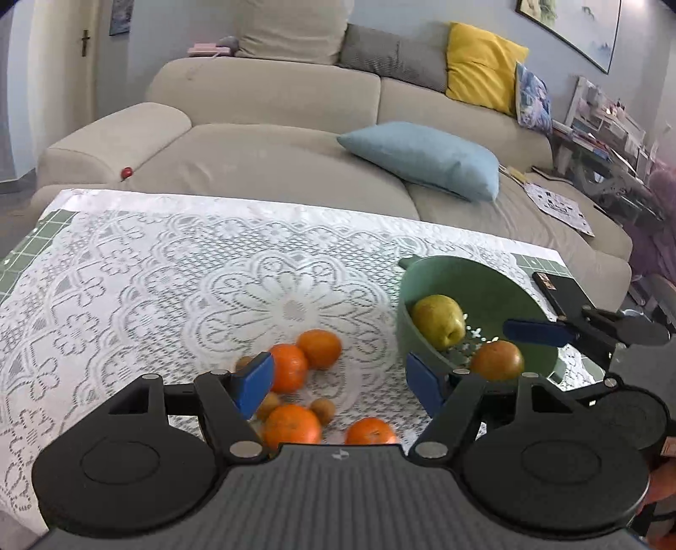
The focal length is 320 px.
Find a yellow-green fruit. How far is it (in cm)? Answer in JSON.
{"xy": [437, 320], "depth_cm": 32.4}
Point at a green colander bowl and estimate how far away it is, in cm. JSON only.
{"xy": [486, 275], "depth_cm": 37.8}
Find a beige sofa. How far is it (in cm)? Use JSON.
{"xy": [275, 148], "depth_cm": 78.4}
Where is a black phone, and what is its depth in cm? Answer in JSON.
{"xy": [554, 292], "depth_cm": 50.5}
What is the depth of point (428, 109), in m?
1.157
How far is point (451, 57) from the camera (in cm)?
109.7
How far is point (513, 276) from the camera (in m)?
0.541
